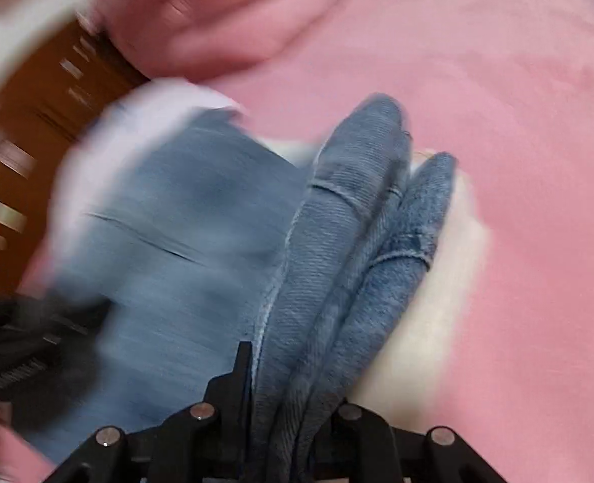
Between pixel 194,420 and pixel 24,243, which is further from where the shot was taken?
pixel 24,243
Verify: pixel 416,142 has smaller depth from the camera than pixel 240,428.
no
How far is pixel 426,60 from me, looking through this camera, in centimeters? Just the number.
35.0
